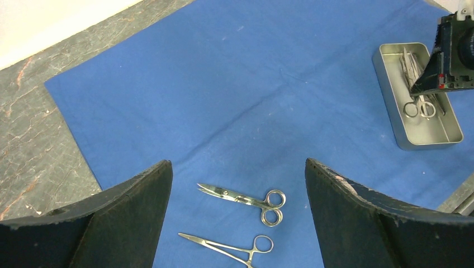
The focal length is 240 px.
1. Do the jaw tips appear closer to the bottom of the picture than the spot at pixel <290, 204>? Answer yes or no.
No.
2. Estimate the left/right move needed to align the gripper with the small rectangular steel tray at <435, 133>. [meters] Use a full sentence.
The lateral offset of the small rectangular steel tray at <435, 133> from the gripper fingertips is 0.332 meters right.
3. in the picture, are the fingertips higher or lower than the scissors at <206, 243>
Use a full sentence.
In the picture, the fingertips appear higher than the scissors at <206, 243>.
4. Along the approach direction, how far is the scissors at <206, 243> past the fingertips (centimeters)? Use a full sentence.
To be level with the scissors at <206, 243>, the gripper must still advance 2.1 centimeters.
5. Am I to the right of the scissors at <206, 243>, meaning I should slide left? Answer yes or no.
Yes
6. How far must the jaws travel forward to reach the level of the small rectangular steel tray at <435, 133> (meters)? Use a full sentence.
The forward distance from the fingertips along the approach axis to the small rectangular steel tray at <435, 133> is 0.176 meters.
